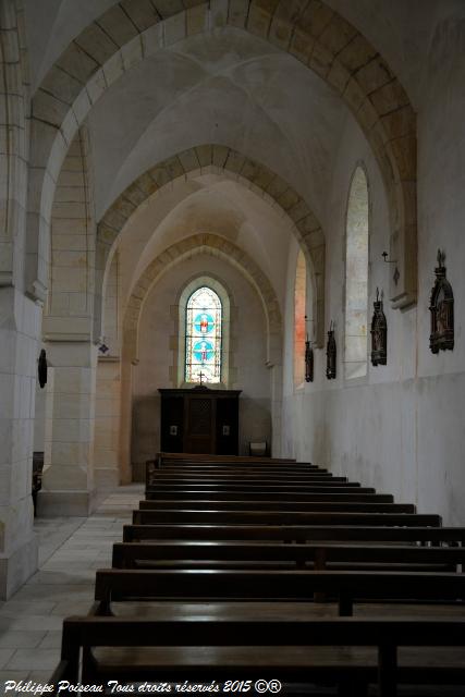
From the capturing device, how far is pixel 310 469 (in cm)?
981

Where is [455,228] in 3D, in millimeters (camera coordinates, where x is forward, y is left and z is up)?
(5785, -1813, 977)

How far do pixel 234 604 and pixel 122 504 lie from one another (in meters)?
9.61

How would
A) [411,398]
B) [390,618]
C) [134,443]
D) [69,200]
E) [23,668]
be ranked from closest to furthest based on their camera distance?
[390,618] → [23,668] → [411,398] → [69,200] → [134,443]

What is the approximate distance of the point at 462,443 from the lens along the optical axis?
214 inches

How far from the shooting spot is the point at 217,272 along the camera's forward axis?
19.6 meters

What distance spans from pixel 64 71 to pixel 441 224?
12.5ft

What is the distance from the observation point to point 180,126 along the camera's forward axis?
1148cm

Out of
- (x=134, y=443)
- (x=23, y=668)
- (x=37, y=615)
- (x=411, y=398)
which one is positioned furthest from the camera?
(x=134, y=443)

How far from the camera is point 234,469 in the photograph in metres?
9.34

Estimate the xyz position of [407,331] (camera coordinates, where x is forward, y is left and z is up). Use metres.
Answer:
(7.14, -1.76, 0.17)

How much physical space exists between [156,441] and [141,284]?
412 cm

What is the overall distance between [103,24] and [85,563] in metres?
5.47

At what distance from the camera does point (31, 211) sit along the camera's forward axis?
653cm

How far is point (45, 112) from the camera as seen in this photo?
6.65 meters

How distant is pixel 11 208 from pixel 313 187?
6.72 m

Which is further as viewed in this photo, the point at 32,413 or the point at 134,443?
the point at 134,443

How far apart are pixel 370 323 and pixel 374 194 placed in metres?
1.64

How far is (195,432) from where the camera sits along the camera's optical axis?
18.2 metres

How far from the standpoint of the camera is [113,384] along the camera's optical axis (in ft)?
51.8

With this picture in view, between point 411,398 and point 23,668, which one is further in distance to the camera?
point 411,398

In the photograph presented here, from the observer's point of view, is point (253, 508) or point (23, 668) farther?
point (253, 508)

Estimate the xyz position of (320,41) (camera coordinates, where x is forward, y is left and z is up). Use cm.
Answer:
(757, -94, 326)
